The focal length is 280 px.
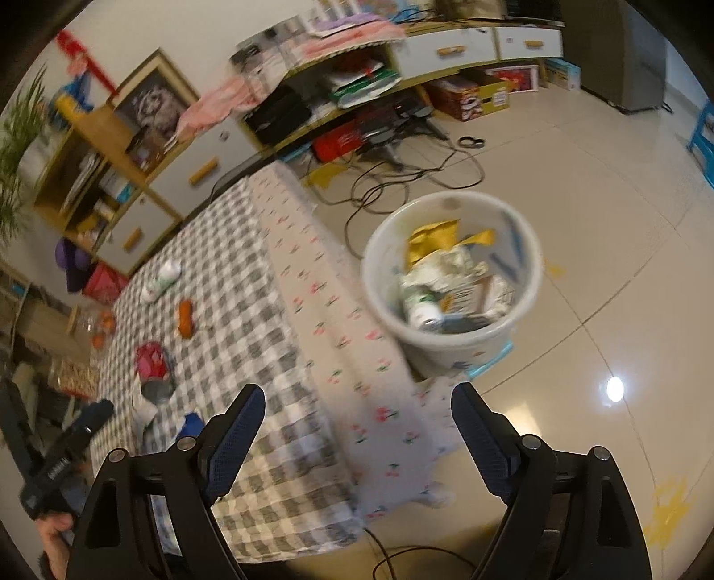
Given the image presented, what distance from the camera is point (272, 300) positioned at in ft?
1.059

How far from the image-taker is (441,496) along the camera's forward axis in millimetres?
233

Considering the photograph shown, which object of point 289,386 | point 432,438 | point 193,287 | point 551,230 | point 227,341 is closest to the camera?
point 432,438

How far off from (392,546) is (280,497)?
397 millimetres

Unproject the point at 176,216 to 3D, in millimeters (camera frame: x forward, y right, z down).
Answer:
(827, -690, -364)

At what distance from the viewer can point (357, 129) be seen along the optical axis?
878 mm

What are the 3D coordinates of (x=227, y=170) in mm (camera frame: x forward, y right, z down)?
(786, -456, -493)

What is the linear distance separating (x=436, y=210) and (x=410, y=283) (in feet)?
0.346

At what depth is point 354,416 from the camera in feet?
0.772

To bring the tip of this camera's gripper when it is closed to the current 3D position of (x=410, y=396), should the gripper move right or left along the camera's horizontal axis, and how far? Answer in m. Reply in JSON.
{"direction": "right", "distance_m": 0.043}

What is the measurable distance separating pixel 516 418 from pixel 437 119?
1.092 m

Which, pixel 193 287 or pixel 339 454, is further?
pixel 193 287

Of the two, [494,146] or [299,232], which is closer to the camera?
[299,232]

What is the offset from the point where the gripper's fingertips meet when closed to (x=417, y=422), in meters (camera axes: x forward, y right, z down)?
(0.085, 0.048, 0.055)

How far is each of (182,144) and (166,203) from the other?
0.230 m

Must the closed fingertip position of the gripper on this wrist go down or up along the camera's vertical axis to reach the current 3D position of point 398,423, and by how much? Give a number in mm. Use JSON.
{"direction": "down", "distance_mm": 57}

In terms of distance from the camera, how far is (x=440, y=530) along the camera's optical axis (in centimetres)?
40.5

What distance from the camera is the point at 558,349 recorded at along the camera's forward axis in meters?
0.463

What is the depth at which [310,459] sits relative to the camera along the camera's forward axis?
0.734 ft

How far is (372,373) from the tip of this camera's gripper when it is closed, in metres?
0.119

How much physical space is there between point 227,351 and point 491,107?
4.072 feet

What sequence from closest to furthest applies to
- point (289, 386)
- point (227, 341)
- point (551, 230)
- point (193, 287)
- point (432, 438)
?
point (432, 438), point (289, 386), point (227, 341), point (193, 287), point (551, 230)

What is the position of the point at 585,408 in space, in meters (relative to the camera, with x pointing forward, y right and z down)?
(0.394, 0.461, 0.195)

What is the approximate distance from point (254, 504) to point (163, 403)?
231mm

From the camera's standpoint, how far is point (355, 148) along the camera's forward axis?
932mm

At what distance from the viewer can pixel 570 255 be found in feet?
1.712

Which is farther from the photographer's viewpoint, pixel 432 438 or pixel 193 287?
pixel 193 287
